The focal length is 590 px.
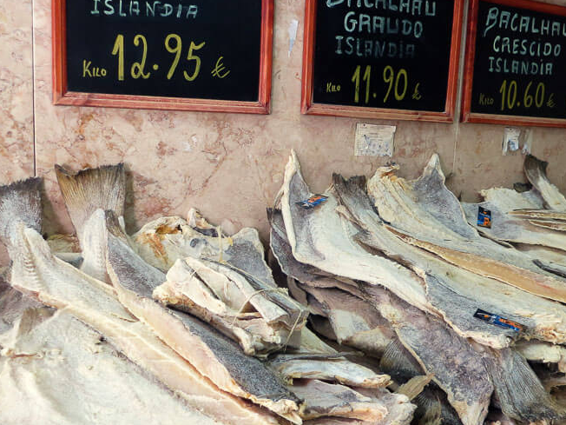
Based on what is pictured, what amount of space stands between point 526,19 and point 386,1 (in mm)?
686

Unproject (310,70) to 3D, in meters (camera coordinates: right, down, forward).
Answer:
(0.09, -0.46, 1.92)

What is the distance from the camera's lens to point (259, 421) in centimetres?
87

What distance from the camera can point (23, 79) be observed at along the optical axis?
1586mm

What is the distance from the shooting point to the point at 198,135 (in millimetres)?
1810

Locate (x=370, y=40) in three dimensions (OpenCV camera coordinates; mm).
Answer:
(299, -586, 2004)

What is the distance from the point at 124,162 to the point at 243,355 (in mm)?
904

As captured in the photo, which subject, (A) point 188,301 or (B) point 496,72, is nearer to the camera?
(A) point 188,301

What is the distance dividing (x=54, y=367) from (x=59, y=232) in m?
0.68

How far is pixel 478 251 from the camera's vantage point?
160cm

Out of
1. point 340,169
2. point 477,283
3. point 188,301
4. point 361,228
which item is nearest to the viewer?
point 188,301

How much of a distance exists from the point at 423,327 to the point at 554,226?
2.73 ft

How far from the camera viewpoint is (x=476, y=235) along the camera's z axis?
1764mm

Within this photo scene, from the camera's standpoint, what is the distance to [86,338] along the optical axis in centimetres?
117

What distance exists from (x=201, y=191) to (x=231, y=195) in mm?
98

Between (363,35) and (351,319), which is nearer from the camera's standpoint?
(351,319)

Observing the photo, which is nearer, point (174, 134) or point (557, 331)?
point (557, 331)

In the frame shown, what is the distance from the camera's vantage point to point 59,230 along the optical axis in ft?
5.55

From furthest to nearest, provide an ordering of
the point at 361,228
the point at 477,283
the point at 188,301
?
the point at 361,228
the point at 477,283
the point at 188,301

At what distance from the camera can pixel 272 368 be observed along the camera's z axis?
106cm

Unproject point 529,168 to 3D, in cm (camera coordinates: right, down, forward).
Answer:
(103, -19, 239)

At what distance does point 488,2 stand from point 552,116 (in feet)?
1.94

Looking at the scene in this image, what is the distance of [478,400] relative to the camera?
110 centimetres
